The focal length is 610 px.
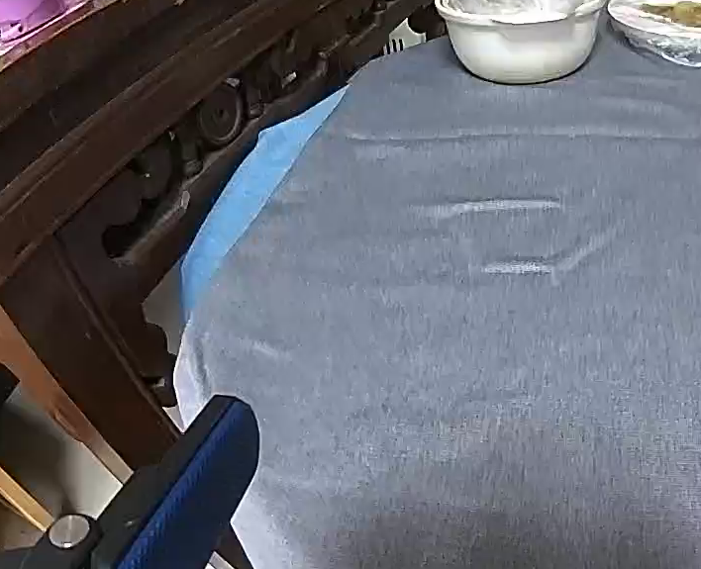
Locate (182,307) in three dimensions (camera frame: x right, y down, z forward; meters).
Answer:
(-0.127, 0.018, 0.445)

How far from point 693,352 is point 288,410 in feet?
0.756

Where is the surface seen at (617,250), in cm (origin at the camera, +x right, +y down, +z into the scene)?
(17.3, -2.1, 37.0)

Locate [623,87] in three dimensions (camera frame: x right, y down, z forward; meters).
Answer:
(0.264, -0.195, 0.533)

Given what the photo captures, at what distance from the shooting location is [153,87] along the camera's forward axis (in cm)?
44.8

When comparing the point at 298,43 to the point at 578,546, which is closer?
the point at 578,546

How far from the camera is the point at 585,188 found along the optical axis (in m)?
0.426

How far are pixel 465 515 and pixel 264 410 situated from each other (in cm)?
13.3

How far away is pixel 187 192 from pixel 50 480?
0.934 metres

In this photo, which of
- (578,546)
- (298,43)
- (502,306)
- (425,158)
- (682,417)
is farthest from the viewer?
(298,43)

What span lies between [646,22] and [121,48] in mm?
553

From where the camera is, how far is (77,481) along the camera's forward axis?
3.649 ft

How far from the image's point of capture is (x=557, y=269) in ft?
1.220

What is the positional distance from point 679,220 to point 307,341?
0.266 m

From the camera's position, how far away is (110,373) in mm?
451

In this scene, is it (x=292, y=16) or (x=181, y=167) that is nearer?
(x=181, y=167)

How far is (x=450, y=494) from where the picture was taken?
0.280 metres

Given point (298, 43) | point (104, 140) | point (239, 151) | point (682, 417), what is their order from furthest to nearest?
point (298, 43) > point (239, 151) > point (104, 140) > point (682, 417)

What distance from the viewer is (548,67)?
0.555 meters

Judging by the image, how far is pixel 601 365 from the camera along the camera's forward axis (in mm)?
310

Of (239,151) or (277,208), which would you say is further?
(239,151)

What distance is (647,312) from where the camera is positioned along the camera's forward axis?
0.327 metres

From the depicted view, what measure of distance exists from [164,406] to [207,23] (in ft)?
1.078
